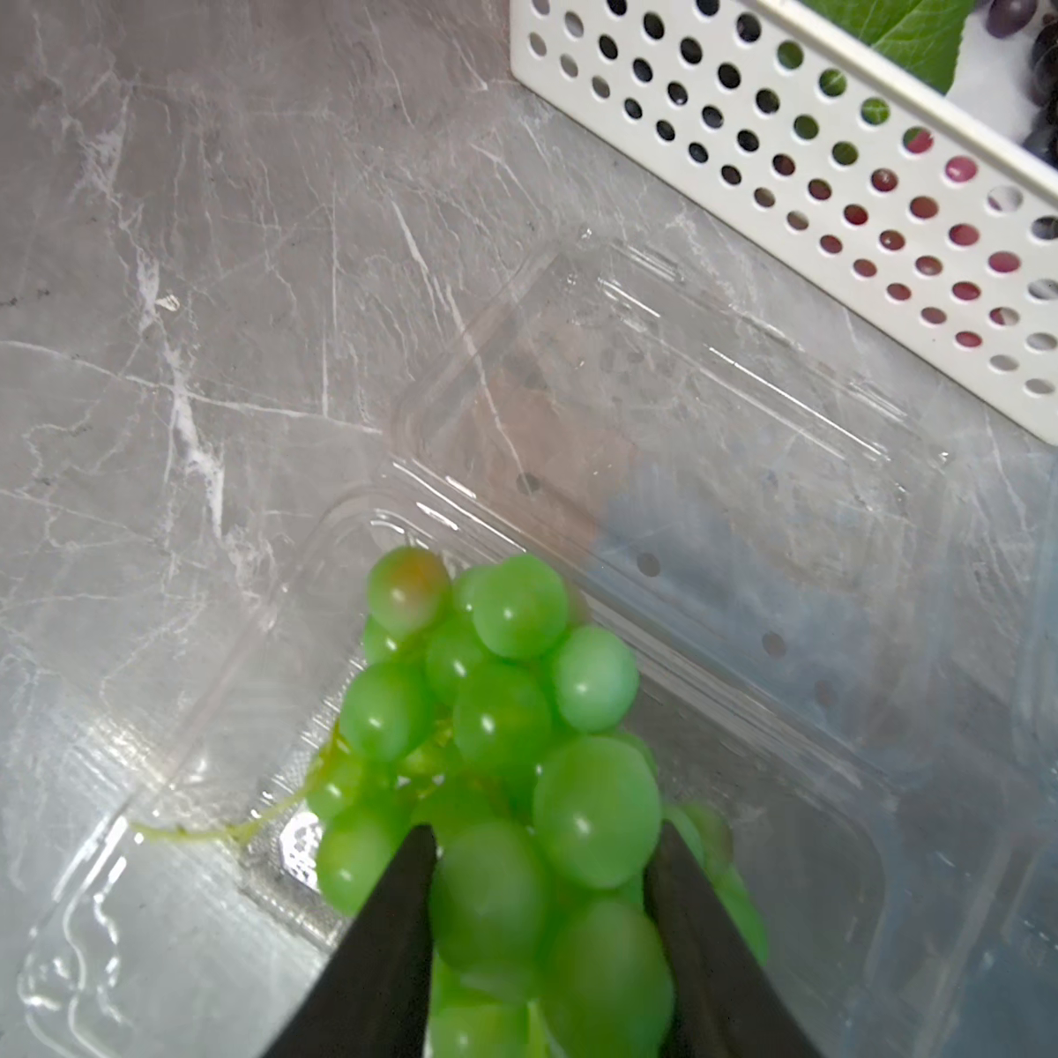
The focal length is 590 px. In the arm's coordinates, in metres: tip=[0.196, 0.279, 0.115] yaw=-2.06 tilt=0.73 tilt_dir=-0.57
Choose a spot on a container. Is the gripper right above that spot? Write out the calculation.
Container: at (626, 435)
Where the gripper would land: (520, 769)
Error right in the picture ≈ 0.038 m
Error up in the picture ≈ 0.112 m
Picture right, in the arm's axes = (cos(yaw), sin(yaw)) = (cos(-2.06), sin(-2.06)) = (-0.470, -0.883)
Picture up, in the arm's axes = (-sin(yaw), cos(yaw)) = (0.883, -0.470)
Move = error right × picture right + error up × picture up = 0.038 × (-0.470, -0.883) + 0.112 × (0.883, -0.470) = (0.081, -0.086) m
Target = tip + move = (0.196, 0.279) + (0.081, -0.086) = (0.277, 0.193) m
Distance to move = √(0.081² + (-0.086)²) = 0.118 m
Lined up (within 0.02 m)? 0.118 ≥ 0.02, so no
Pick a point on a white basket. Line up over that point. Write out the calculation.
White basket: at (1044, 299)
Where the gripper would land: (520, 769)
Error right in the picture ≈ 0.165 m
Error up in the picture ≈ 0.139 m
Picture right, in the arm's axes = (cos(yaw), sin(yaw)) = (cos(-2.06), sin(-2.06)) = (-0.470, -0.883)
Picture up, in the arm's axes = (-sin(yaw), cos(yaw)) = (0.883, -0.470)
Move = error right × picture right + error up × picture up = 0.165 × (-0.470, -0.883) + 0.139 × (0.883, -0.470) = (0.045, -0.211) m
Target = tip + move = (0.196, 0.279) + (0.045, -0.211) = (0.241, 0.068) m
Distance to move = √(0.045² + (-0.211)²) = 0.216 m
Lined up before the move (within 0.02 m)? 0.216 ≥ 0.02, so no
